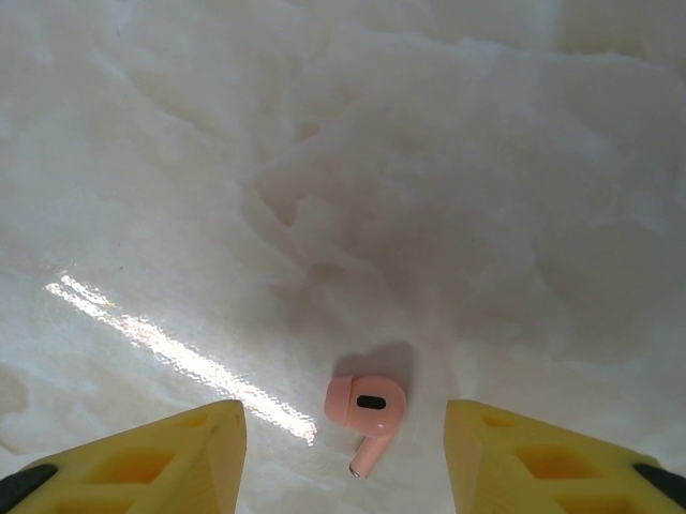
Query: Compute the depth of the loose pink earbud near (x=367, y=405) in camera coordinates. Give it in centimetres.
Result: 10 cm
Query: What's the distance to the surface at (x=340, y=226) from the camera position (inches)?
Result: 4 in
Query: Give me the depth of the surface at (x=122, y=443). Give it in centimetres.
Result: 7 cm
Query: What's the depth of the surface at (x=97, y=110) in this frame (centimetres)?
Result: 10 cm
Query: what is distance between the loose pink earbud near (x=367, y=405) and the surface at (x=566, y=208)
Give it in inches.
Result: 3 in
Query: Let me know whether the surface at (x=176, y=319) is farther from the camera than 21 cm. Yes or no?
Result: no
